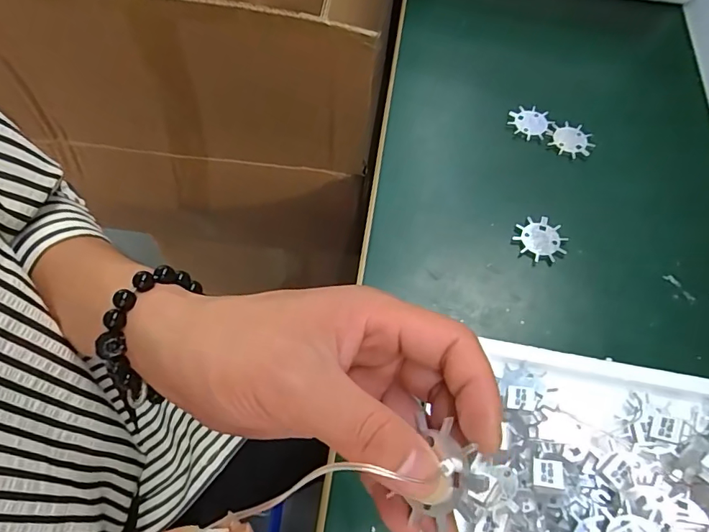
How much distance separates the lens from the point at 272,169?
1.993 feet

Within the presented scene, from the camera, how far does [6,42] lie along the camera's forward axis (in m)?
0.493

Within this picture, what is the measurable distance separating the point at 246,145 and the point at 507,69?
30.2 centimetres

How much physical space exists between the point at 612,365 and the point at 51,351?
33.2cm

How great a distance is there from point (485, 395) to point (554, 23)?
0.516 meters

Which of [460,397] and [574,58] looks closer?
[460,397]

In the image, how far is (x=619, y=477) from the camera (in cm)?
26.6

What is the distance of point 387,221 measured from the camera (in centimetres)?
40.8

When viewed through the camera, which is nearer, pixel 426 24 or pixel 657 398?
pixel 657 398

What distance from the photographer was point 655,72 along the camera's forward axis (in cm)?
55.2

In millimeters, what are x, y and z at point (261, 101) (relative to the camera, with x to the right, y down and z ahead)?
(-100, -177, 528)

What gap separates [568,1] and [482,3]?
0.316 feet

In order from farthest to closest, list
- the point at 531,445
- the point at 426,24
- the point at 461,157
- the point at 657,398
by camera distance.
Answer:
the point at 426,24, the point at 461,157, the point at 657,398, the point at 531,445

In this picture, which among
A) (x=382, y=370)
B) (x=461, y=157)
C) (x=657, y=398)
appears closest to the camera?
(x=382, y=370)

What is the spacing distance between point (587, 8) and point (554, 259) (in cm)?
34.7

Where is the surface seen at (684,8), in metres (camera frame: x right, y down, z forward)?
(0.365, -0.285, 0.543)

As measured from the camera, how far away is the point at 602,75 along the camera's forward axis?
1.820 feet

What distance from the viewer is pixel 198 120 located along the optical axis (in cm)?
55.8

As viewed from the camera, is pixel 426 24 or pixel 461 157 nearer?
pixel 461 157

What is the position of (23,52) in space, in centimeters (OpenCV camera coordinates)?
(-33.9, -21.9, 50.2)

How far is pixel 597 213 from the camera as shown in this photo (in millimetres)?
394

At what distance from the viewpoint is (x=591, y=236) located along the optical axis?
385mm

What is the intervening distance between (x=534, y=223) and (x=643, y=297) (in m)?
0.095
